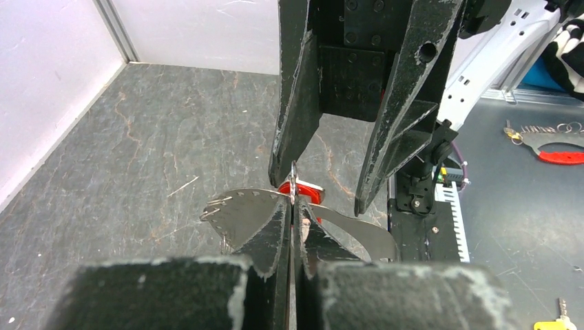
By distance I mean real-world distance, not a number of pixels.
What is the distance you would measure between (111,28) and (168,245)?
2.055 feet

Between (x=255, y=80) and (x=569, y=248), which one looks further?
(x=255, y=80)

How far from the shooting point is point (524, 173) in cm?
59.0

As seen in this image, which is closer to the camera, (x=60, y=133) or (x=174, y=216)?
(x=174, y=216)

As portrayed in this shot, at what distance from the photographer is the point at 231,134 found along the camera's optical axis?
658mm

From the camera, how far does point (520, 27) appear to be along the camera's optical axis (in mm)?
400

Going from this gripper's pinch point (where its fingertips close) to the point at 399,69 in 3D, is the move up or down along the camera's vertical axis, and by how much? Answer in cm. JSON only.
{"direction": "up", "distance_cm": 6.3}

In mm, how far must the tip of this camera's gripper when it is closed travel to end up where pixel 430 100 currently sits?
97

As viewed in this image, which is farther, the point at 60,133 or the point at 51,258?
the point at 60,133

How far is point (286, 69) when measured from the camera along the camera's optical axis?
162mm

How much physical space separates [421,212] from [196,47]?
2.297 feet

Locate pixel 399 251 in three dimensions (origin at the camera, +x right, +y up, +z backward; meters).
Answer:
(0.168, -0.141, -0.487)

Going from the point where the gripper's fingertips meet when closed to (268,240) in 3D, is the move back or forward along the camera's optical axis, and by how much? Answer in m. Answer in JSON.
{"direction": "back", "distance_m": 0.058}

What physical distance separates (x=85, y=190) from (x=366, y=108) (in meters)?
0.596

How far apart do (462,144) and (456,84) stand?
0.769 feet

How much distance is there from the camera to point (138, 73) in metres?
0.792

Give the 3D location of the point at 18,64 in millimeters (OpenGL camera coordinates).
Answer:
(-540, 197, -573)

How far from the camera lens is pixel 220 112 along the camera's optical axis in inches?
27.62

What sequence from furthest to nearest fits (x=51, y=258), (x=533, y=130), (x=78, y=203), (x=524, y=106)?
(x=524, y=106) → (x=533, y=130) → (x=78, y=203) → (x=51, y=258)

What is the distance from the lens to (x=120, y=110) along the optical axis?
0.707m

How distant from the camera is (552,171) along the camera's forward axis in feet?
1.945

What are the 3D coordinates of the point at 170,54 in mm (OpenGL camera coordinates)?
(-358, 316, -840)

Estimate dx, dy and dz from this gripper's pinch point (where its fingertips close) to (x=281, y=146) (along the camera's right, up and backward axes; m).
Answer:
(-0.006, 0.029, -0.011)

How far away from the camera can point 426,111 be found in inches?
6.51

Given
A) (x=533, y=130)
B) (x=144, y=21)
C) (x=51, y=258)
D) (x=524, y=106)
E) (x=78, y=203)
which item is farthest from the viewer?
(x=144, y=21)

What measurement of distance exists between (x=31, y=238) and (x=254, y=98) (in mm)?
511

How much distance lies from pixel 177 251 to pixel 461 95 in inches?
20.32
